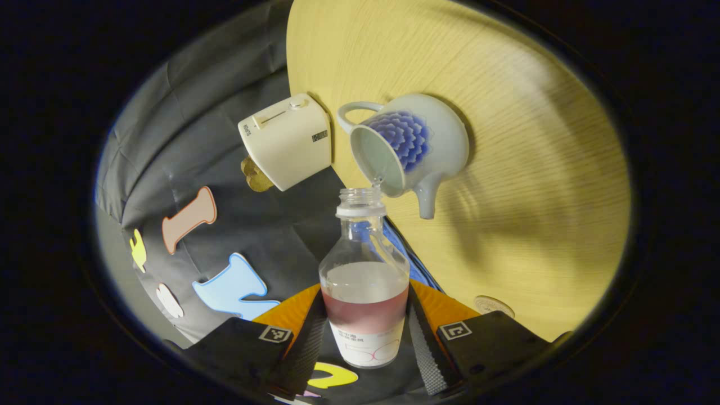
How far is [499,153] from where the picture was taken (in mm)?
98

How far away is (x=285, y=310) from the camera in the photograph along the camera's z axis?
0.089 metres

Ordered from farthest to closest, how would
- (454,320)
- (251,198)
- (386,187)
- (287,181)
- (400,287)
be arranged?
(251,198) → (287,181) → (386,187) → (400,287) → (454,320)

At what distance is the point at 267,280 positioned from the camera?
431 millimetres

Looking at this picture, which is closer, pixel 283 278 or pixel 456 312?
pixel 456 312

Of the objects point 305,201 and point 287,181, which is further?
point 305,201

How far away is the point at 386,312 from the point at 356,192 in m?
0.090

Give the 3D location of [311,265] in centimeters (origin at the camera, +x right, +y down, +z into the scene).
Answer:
(-13.5, 19.2, 46.9)

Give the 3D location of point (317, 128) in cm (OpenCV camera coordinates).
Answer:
(-7.9, -16.3, 30.0)

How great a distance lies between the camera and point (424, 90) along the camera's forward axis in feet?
0.363

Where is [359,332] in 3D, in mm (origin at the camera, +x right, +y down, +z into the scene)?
(0, 100, 96)

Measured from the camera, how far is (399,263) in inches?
4.24

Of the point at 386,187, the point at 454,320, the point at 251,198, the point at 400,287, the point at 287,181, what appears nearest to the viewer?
the point at 454,320

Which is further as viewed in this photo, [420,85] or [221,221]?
[221,221]

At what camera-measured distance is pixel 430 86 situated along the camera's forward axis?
0.105 m

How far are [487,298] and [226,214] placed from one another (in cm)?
68.1

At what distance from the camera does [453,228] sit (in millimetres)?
207

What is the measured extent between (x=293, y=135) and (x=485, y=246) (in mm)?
348

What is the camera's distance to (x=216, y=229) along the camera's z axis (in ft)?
1.417

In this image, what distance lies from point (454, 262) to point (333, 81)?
367 mm

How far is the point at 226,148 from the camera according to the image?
48.3 cm

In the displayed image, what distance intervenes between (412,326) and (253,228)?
0.507 meters

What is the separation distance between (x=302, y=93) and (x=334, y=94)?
113mm
